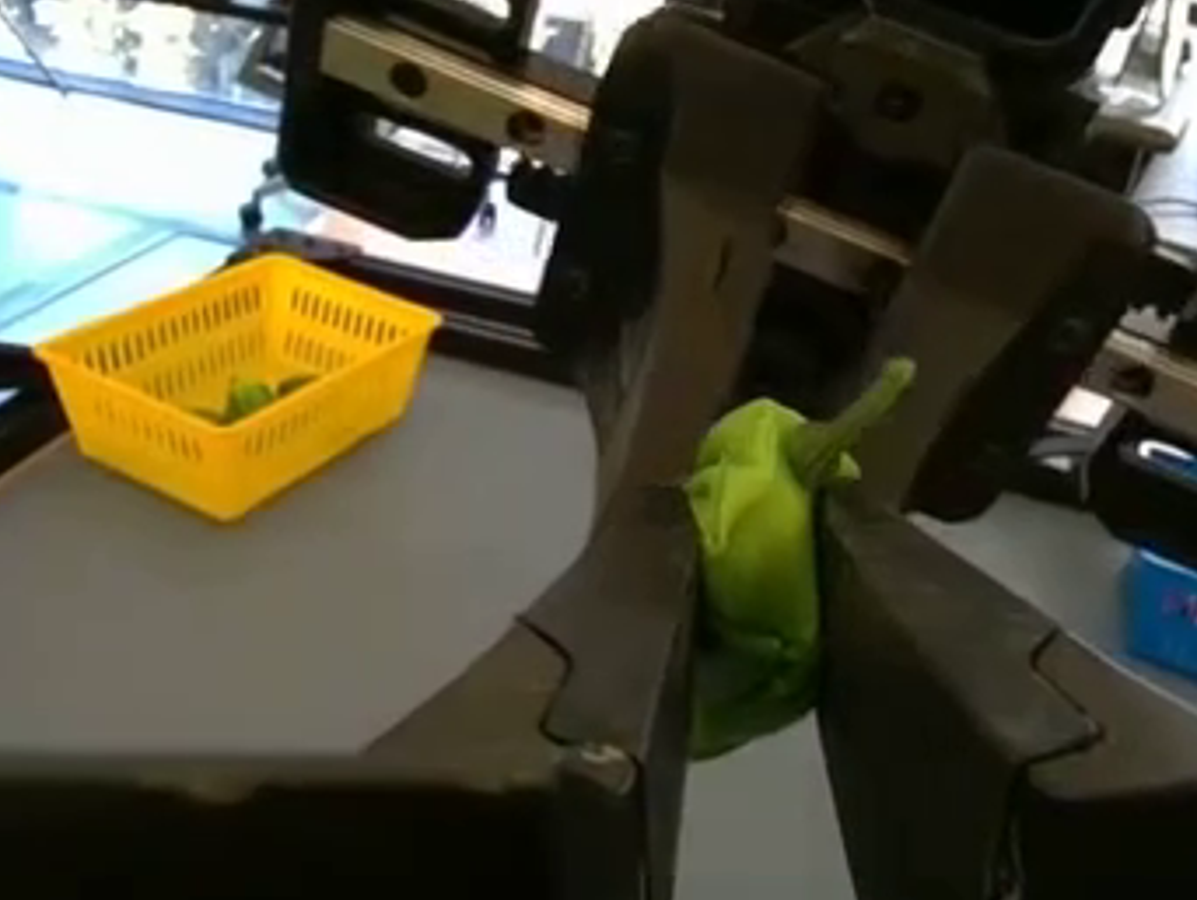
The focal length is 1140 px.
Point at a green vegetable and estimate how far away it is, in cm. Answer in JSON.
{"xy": [771, 453], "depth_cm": 10.2}
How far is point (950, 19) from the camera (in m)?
0.166
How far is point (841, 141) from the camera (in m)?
0.166
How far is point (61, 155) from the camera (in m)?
3.022
